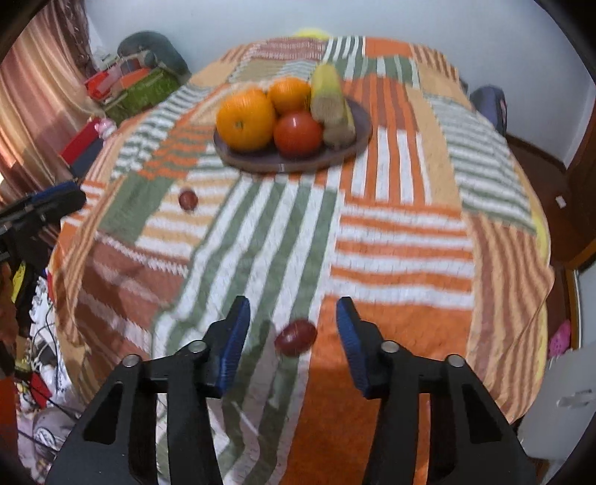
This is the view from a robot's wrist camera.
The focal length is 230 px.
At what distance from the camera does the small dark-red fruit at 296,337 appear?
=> Depth: 5.2 inches.
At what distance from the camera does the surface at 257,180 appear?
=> Depth: 8.6 inches.
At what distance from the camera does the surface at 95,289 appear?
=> Depth: 6.6 inches.
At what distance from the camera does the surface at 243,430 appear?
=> Depth: 4.2 inches.
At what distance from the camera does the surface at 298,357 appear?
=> Depth: 5.3 inches.
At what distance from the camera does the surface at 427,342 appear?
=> Depth: 4.9 inches.
